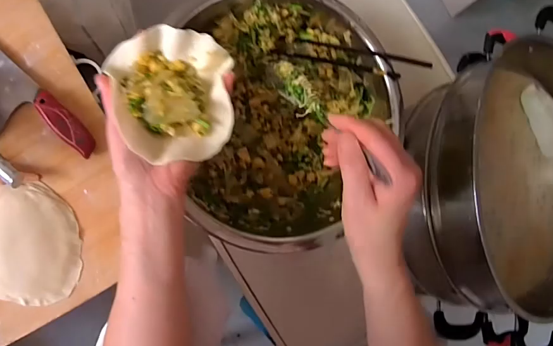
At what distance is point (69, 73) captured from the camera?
442 millimetres

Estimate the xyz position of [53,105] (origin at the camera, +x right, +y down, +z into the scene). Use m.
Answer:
(-0.271, -0.077, 0.415)

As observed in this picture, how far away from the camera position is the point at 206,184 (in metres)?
0.48

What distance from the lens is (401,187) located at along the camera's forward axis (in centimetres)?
29.4

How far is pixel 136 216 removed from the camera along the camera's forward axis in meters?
0.33

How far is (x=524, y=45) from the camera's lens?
0.40 metres

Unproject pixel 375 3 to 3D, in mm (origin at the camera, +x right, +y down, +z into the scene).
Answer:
(185, -288, 627)

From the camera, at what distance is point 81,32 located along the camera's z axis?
62.1 cm

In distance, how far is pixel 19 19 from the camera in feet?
1.41

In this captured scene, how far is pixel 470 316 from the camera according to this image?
51.7cm

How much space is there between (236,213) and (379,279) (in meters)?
0.23

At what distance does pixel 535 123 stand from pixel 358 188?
0.35 m

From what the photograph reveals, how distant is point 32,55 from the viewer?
431 mm

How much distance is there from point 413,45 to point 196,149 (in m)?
0.48

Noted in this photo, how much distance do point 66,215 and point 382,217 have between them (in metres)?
0.36

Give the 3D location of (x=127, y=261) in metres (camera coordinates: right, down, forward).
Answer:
(-0.131, 0.084, 0.329)
